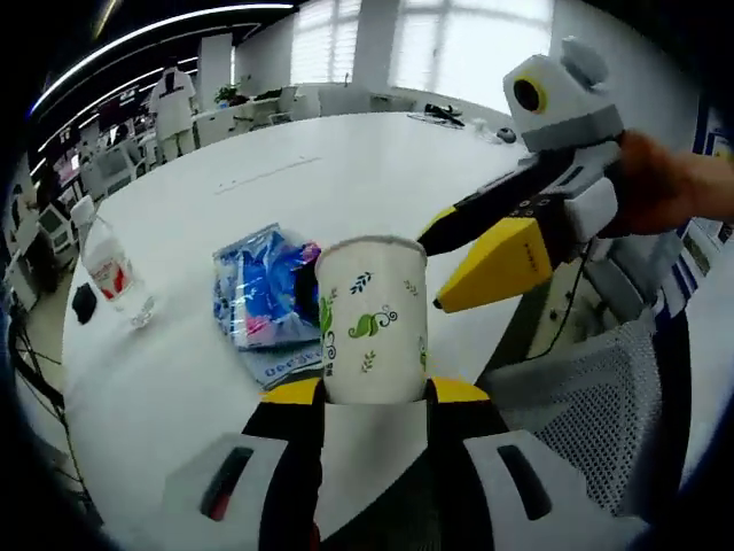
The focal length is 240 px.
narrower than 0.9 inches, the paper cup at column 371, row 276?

No.

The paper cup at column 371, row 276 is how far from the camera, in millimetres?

Approx. 110 millimetres.

